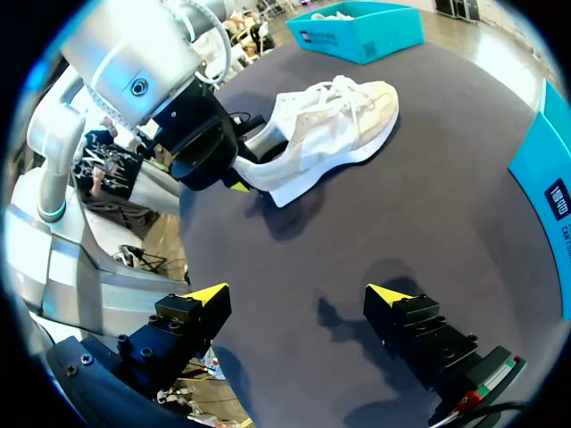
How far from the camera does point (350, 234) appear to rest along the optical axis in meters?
0.249

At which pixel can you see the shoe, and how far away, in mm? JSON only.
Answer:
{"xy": [330, 119], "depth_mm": 211}

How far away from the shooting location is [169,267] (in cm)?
171.6

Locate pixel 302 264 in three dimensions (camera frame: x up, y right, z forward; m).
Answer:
(-0.065, 0.007, 0.266)

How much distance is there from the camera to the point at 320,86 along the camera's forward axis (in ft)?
0.748

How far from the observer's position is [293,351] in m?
0.229

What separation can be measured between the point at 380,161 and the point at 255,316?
1.038 ft

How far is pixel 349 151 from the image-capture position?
0.250m

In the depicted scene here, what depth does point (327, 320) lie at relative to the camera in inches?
8.89

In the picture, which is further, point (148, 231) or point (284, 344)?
point (148, 231)

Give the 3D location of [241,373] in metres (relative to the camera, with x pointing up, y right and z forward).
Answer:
(-0.283, -0.104, 0.247)

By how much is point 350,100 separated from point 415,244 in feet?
0.695

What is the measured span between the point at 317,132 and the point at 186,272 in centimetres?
112.6

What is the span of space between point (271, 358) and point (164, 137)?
334 millimetres

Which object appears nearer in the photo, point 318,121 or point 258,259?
point 318,121

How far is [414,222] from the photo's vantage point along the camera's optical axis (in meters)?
0.214

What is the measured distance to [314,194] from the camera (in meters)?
0.291

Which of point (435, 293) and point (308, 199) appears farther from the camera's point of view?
point (308, 199)
